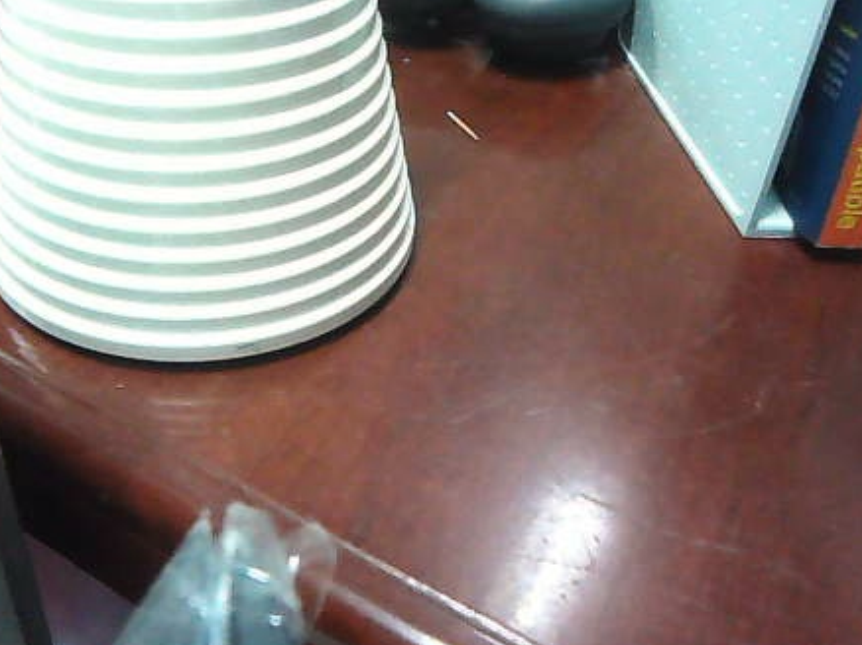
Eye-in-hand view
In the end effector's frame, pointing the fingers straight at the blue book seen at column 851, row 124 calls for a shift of 202 mm right and 50 mm down.
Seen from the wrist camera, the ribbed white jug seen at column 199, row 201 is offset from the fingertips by 24 mm left.
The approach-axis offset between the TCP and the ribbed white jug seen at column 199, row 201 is 176 mm.
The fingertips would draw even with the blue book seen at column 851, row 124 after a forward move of 230 mm.
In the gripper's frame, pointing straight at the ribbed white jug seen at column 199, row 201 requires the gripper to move down.
